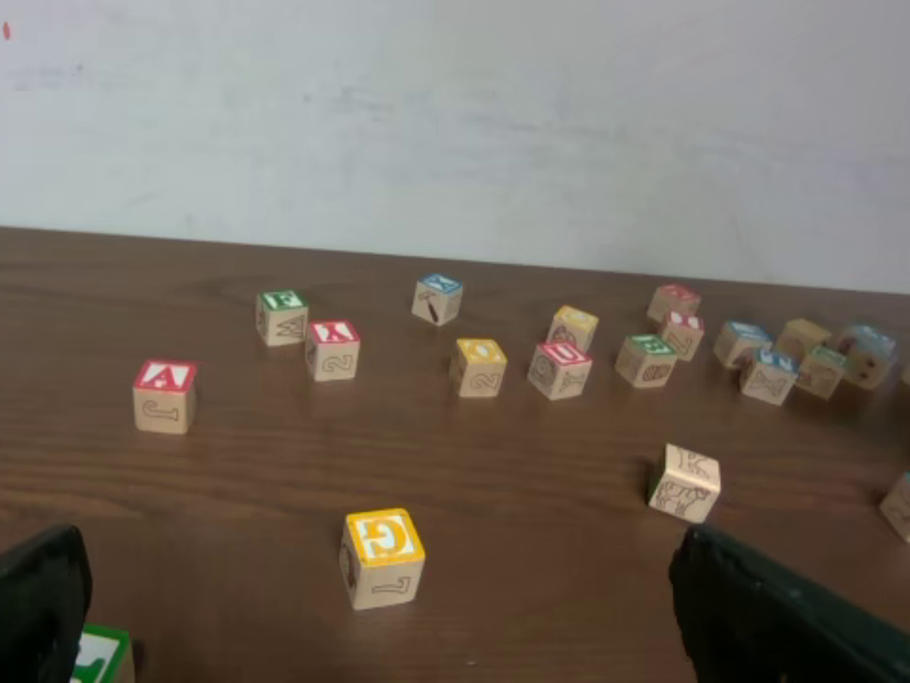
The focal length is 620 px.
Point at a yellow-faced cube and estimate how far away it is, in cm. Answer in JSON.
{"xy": [382, 556], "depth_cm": 26.8}
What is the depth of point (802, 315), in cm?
65.3
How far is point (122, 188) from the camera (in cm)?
57.3
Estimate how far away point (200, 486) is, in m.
0.329
